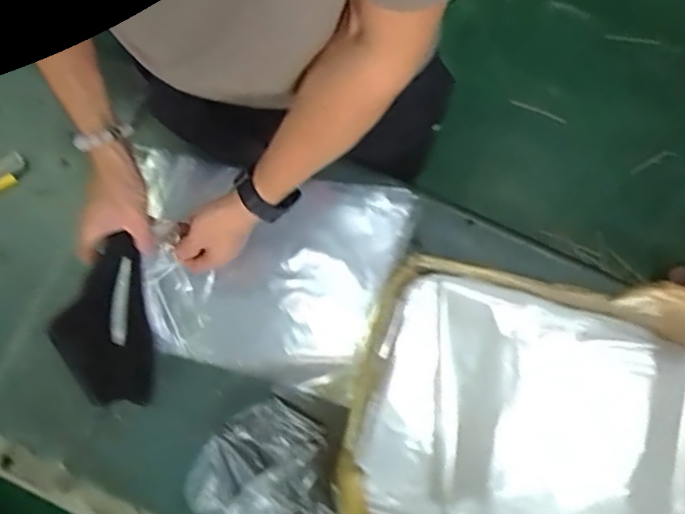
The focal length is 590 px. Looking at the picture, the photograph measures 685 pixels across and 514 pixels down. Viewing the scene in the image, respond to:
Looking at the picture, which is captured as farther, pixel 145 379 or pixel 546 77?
pixel 546 77

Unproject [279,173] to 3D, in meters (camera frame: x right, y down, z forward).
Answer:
(-0.060, -0.078, 0.556)

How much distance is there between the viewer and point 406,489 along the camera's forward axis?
0.687 metres

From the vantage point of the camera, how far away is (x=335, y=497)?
0.665 meters

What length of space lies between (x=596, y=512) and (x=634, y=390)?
0.151 meters

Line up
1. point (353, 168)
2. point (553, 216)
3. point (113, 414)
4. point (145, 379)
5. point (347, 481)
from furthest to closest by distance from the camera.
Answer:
1. point (553, 216)
2. point (353, 168)
3. point (113, 414)
4. point (145, 379)
5. point (347, 481)

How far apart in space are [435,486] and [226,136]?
1.567 ft

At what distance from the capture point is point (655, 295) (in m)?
0.564

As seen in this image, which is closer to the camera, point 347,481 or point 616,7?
point 347,481

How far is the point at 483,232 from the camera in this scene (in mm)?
781

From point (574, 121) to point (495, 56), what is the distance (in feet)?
0.916

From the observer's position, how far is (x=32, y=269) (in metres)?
0.785

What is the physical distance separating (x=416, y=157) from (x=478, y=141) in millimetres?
879

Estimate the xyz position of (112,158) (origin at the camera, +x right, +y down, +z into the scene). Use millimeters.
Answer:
(-236, -101, 601)

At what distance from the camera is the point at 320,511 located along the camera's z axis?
64.5 cm

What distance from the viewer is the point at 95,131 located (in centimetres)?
58.9

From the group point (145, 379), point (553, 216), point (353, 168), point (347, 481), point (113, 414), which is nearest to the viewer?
point (347, 481)

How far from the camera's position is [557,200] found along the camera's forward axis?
158.8 cm

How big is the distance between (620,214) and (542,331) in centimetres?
100.1

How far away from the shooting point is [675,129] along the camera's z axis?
5.411 ft

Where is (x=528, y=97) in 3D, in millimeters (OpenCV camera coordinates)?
(515, -443, 1670)

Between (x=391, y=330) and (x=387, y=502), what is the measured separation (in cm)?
19.7

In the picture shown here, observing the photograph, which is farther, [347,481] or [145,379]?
[145,379]
